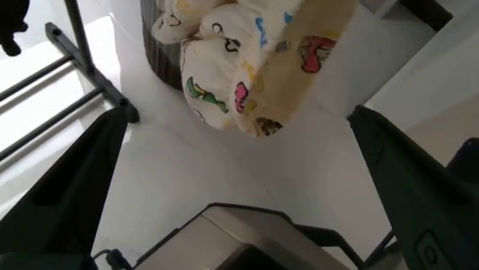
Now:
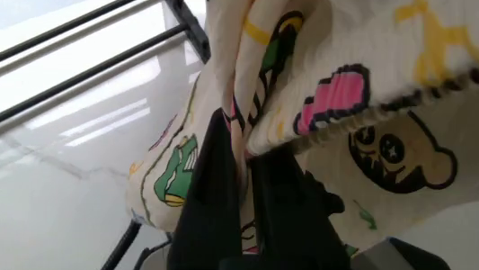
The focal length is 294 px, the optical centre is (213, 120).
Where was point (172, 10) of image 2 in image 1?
[86, 76]
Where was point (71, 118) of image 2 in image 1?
[0, 194]
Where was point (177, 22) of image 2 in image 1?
[93, 87]
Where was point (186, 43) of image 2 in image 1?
[105, 102]
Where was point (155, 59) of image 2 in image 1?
[78, 122]
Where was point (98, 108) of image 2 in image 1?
[28, 178]
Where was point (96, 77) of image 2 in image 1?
[21, 150]
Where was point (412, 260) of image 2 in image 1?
[315, 238]
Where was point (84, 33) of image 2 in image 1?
[1, 111]
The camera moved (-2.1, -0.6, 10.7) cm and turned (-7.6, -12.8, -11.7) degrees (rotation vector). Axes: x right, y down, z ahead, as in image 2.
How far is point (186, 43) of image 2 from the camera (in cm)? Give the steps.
In image 1: (105, 102)
Lens distortion: small
Without the rotation = (105, 102) rotated by (7.6, 12.8, 11.7) degrees = (183, 50)
Parallax in y = 50 - 43 = 7 px, too small to triangulate
Depth by eye ~ 72.6 cm
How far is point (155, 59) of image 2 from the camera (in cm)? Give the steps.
In image 1: (78, 122)
Lens distortion: small
Without the rotation = (78, 122) rotated by (7.6, 12.8, 11.7) degrees = (156, 65)
Parallax in y = 65 - 59 = 6 px, too small to triangulate
Depth by eye ~ 70.8 cm
